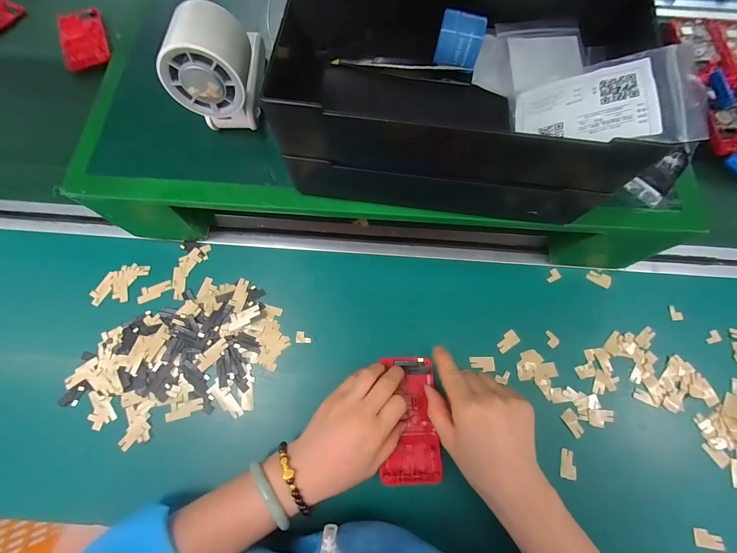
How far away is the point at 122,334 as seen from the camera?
365 millimetres

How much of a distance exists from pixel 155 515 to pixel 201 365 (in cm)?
13.3

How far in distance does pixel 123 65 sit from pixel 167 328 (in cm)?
28.3

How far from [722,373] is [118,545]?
2.037 feet

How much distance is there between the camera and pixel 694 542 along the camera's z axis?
1.041 feet

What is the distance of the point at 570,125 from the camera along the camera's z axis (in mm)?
221

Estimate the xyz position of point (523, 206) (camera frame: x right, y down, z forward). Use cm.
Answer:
(20.7, -9.4, 43.2)

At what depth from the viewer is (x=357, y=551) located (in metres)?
0.245

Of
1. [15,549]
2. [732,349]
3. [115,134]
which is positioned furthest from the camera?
[15,549]

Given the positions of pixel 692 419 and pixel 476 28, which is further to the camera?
pixel 692 419

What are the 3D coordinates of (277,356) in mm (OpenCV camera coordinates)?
(-103, 91, 364)

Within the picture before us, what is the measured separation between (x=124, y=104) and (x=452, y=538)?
22.13 inches

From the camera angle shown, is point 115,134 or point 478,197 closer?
point 115,134

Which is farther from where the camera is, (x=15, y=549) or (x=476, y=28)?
(x=15, y=549)

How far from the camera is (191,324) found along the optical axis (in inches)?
14.45

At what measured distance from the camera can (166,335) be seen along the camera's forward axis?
363 millimetres

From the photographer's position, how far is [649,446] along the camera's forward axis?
34.1 centimetres

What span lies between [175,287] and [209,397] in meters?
0.134

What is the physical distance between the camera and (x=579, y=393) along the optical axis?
357 millimetres

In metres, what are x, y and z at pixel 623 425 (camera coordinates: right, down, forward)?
(0.272, 0.159, 0.345)

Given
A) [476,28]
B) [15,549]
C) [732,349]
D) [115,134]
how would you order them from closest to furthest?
[476,28] < [115,134] < [732,349] < [15,549]

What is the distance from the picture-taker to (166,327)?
1.201 feet

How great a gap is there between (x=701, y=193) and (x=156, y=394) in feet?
2.547
